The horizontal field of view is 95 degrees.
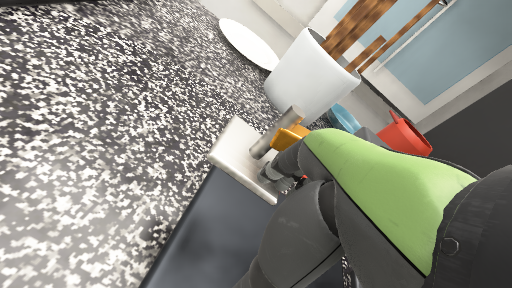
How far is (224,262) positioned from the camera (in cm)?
27.6

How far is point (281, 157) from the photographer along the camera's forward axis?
0.17 m

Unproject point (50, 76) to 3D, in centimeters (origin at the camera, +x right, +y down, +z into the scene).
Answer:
(-26.8, -8.8, 30.8)

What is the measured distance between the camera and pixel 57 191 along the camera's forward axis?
0.24 m

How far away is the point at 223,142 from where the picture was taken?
0.727ft

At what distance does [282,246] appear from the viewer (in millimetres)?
90

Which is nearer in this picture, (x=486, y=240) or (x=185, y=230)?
(x=486, y=240)

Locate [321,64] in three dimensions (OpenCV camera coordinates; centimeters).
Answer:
(15.5, -18.8, 55.7)

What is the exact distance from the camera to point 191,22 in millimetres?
670

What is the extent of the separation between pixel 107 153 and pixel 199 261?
171mm

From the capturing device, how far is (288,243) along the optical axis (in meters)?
0.09

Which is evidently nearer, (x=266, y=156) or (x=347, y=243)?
(x=347, y=243)

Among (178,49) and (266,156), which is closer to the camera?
(266,156)

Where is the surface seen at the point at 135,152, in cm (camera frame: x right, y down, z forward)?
(-16.1, 1.1, 31.4)

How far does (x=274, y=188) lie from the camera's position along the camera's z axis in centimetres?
22.5

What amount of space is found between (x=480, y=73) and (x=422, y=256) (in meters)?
1.58

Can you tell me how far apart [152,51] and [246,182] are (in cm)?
39.8

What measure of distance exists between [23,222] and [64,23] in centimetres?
33.0

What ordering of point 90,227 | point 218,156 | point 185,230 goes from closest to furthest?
point 218,156 → point 90,227 → point 185,230

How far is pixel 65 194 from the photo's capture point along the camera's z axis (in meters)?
0.24

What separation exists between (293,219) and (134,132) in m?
0.31

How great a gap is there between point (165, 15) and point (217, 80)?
9.04 inches

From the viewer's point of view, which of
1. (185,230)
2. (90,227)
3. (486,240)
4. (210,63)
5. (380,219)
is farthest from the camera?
(210,63)
